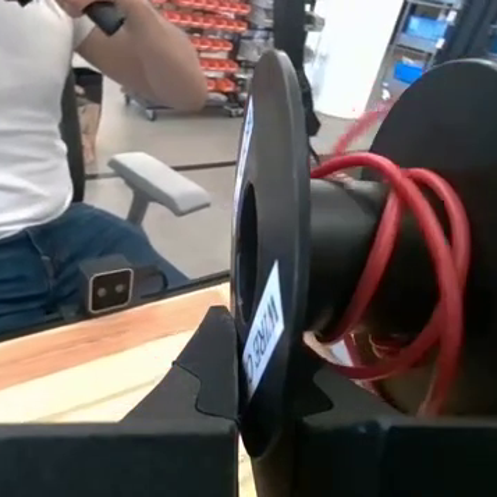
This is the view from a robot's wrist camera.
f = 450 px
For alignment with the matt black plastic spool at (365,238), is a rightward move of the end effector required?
yes

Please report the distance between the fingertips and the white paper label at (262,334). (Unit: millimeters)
approx. 31 millimeters

